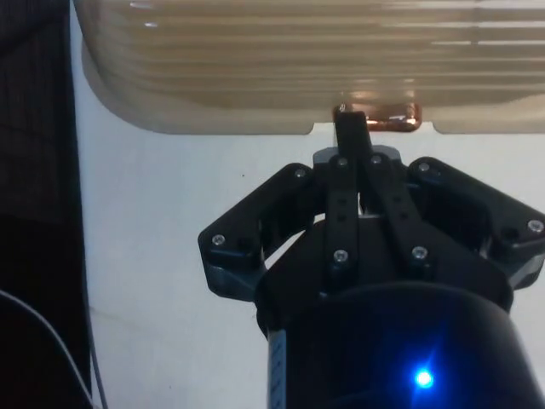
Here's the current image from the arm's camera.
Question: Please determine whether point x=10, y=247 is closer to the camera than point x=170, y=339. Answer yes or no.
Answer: no

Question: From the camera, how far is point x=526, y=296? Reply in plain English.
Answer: The camera sees point x=526, y=296 at a depth of 65.6 cm.

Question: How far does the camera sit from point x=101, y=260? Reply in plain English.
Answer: Relative to the camera, point x=101, y=260 sits at a depth of 65.7 cm.

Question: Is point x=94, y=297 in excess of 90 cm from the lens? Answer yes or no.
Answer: no

